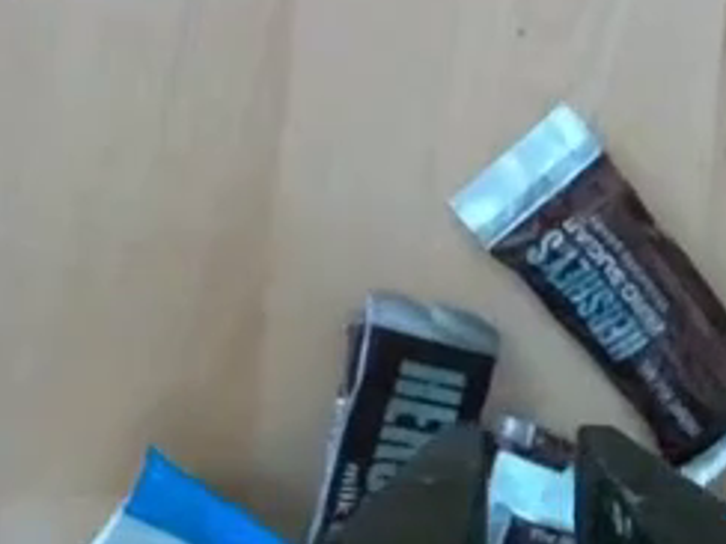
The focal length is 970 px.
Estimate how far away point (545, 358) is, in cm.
19.6
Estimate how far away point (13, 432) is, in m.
0.18
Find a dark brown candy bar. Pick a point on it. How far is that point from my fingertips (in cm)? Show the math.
Where the fingertips would meet: pixel (538, 477), depth ≈ 11.0 cm
Dark brown candy bar: pixel (551, 209), depth ≈ 18.9 cm
Forward = object depth − fingertip depth = 18.9 − 11.0 = 7.9 cm
Right of the fingertips ≈ 1.0 cm
Down from the fingertips ≈ -3.8 cm
Straight-line distance = √(forward² + right² + down²) = √(7.9² + 1.0² + (-3.8)²) = 8.8 cm
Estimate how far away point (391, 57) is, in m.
0.19
